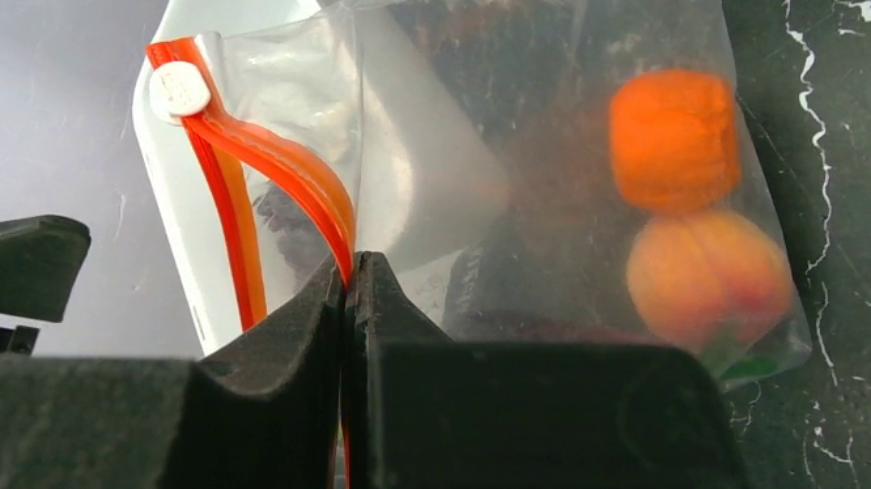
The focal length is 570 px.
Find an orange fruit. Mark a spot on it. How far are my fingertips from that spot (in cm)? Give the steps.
Where the fingertips would meet: at (349, 263), depth ≈ 14.9 cm
Orange fruit: at (709, 283), depth ≈ 25.9 cm
Ahead = object depth − fingertip depth = 25.9 − 14.9 = 11.0 cm
Right of the fingertips ≈ 15.9 cm
Down from the fingertips ≈ 2.2 cm
Straight-line distance = √(ahead² + right² + down²) = √(11.0² + 15.9² + 2.2²) = 19.5 cm
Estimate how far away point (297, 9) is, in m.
0.642
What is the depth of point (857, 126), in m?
0.290
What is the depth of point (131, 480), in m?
0.031
